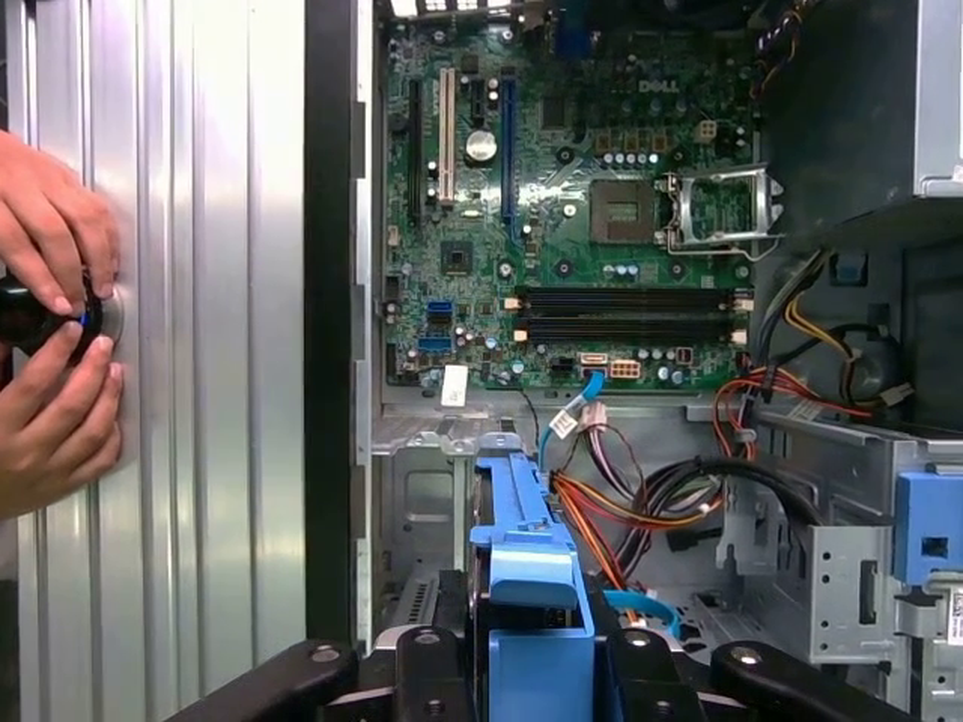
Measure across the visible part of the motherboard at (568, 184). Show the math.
Actual size ≈ 23.0 cm
Opposite edges: (564, 387), (571, 38)
Size in pixels = √((571 − 564)² + (387 − 38)²) = 349 px
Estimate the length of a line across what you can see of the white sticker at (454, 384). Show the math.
Actual size ≈ 2.4 cm
Opposite edges: (452, 407), (456, 366)
Size in pixels = √((456 − 452)² + (407 − 366)²) = 41 px
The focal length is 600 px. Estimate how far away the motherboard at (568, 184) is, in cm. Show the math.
Distance from the camera = focal length × actual size ÷ size in pixels = 600 × 23.0 ÷ 349 = 39.5 cm
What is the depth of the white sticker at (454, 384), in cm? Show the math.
Distance from the camera = focal length × actual size ÷ size in pixels = 600 × 2.4 ÷ 41 = 35.1 cm
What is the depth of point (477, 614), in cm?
12.5
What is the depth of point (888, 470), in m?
0.256
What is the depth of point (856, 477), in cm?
27.9
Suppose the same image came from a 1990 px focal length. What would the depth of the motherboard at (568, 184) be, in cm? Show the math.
Distance from the camera = focal length × actual size ÷ size in pixels = 1990 × 23.0 ÷ 349 = 131.1 cm
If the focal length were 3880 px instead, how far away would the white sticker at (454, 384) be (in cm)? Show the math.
Distance from the camera = focal length × actual size ÷ size in pixels = 3880 × 2.4 ÷ 41 = 227.1 cm
